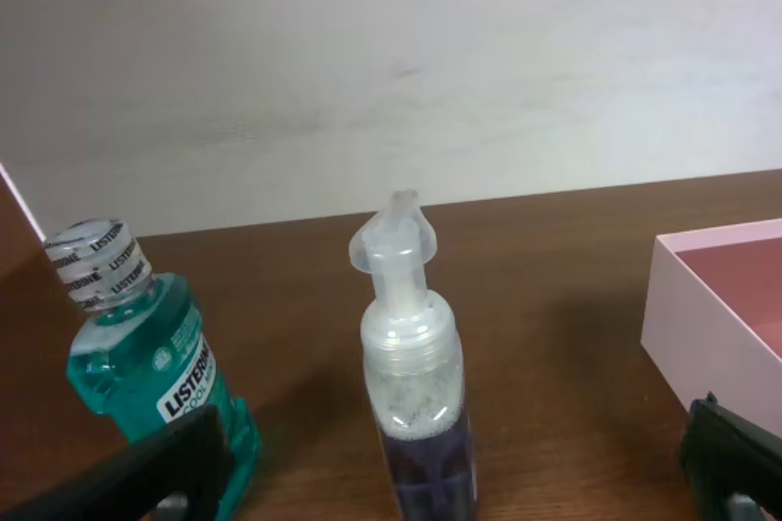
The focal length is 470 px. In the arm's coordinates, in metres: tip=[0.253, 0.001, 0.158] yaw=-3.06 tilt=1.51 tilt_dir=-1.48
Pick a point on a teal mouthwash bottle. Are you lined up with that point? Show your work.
Teal mouthwash bottle: at (132, 355)
Where the gripper would land if it went straight down: below the image
Gap right in the image ≈ -0.150 m
Gap up in the image ≈ 0.093 m
Image right, in the arm's axes = (cos(yaw), sin(yaw)) = (cos(-3.06), sin(-3.06)) = (-0.997, -0.082)
Image up, in the arm's axes = (-sin(yaw), cos(yaw)) = (0.082, -0.997)
Move = gap right × image right + gap up × image up = -0.150 × (-0.997, -0.082) + 0.093 × (0.082, -0.997) = (0.157, -0.080) m
New position = tip + move = (0.253, 0.001) + (0.157, -0.080) = (0.410, -0.079) m
Length of the move = √(0.157² + (-0.080)²) = 0.176 m
Lined up (within 0.02 m)? 0.176 ≥ 0.02, so no
